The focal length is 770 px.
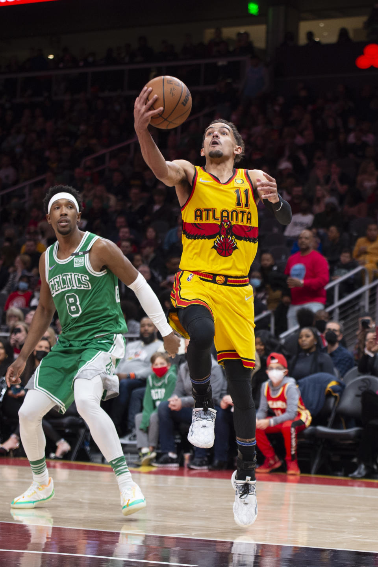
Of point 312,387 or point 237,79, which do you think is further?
point 237,79

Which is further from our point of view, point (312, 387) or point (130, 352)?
point (130, 352)

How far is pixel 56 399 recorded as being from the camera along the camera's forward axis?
4.93 metres

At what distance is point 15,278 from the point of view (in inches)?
503

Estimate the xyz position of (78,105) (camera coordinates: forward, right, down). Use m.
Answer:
(17.58, -2.50, -4.03)

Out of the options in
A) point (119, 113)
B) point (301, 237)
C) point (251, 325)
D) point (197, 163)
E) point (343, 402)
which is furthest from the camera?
point (119, 113)

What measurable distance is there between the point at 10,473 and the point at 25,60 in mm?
16258

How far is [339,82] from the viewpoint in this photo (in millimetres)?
15594

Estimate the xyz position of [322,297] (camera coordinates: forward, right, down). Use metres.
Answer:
(9.56, 1.65, 0.18)

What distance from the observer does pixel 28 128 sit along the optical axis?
1770 centimetres

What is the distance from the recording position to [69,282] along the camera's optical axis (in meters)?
5.01

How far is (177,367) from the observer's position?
8.95 metres

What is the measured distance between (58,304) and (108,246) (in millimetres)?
514

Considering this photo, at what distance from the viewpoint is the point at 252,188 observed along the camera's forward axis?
462 cm

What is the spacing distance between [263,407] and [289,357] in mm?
917

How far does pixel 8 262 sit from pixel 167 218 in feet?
9.38

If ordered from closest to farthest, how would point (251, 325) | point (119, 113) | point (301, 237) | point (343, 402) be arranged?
point (251, 325), point (343, 402), point (301, 237), point (119, 113)

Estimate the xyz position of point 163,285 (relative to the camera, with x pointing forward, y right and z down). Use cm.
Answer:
(1065, -34, 3)

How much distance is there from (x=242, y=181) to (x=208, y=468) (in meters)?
4.31

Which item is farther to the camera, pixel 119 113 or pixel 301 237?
pixel 119 113

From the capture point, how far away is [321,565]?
133 inches

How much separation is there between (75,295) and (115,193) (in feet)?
31.8

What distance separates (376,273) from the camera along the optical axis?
10.2 m
